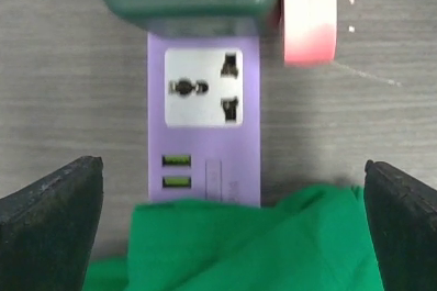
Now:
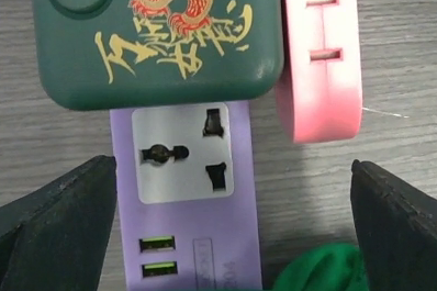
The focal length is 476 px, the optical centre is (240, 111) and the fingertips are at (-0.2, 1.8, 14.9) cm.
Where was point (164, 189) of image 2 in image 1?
[186, 116]
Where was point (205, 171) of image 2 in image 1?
[220, 104]
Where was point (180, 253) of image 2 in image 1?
[194, 170]
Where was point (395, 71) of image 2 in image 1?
[391, 44]
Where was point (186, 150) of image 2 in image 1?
[206, 86]
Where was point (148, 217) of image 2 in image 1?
[171, 139]
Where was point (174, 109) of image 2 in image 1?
[199, 49]
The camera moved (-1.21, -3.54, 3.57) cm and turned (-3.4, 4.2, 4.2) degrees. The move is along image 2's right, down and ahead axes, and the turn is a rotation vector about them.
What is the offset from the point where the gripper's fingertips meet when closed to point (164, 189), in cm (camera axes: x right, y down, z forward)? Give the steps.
Same point in image 1: (186, 116)
Lens distortion: small
Without the rotation = (186, 116) rotated by (3.4, -4.2, -4.2) degrees = (150, 93)
Shift in y = 93 - 189 = -96 px
Pixels from centre = 93 - 111 = -18 px
Depth = (focal length * move down - pixels from centre * move ahead) / shift = (476 * (-3.54) - (-18) * 3.57) / (-96) = (-1685.04 - (-64.26)) / (-96) = -1620.78 / (-96) = 16.9 cm
Right of the camera = (x - centre x) * depth / focal length = (164 - 240) * 16.9 / 476 = -2.7 cm
Down from the camera = (y - centre y) * depth / focal length = (189 - 111) * 16.9 / 476 = 2.8 cm
From the fingertips = (right, down, depth) - fingertips = (-2.7, 2.8, 16.9) - (-0.2, 1.8, 14.9) = (-2.5, 1.0, 2.0) cm
If I closed now, would that point be between the fingertips? no
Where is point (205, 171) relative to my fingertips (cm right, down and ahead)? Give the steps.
Same point in image 1: (220, 104)
Lens distortion: small
Without the rotation = (220, 104) rotated by (3.4, -4.2, -4.2) degrees = (183, 78)
Shift in y = 78 - 171 = -93 px
Pixels from centre = 78 - 111 = -33 px
Depth = (focal length * move down - pixels from centre * move ahead) / shift = (476 * (-3.54) - (-33) * 3.57) / (-93) = (-1685.04 - (-117.81)) / (-93) = -1567.23 / (-93) = 16.9 cm
Right of the camera = (x - centre x) * depth / focal length = (205 - 240) * 16.9 / 476 = -1.2 cm
Down from the camera = (y - centre y) * depth / focal length = (171 - 111) * 16.9 / 476 = 2.1 cm
From the fingertips = (right, down, depth) - fingertips = (-1.2, 2.1, 16.9) - (-0.2, 1.8, 14.9) = (-1.0, 0.3, 2.0) cm
If I closed now, would that point be between the fingertips? maybe
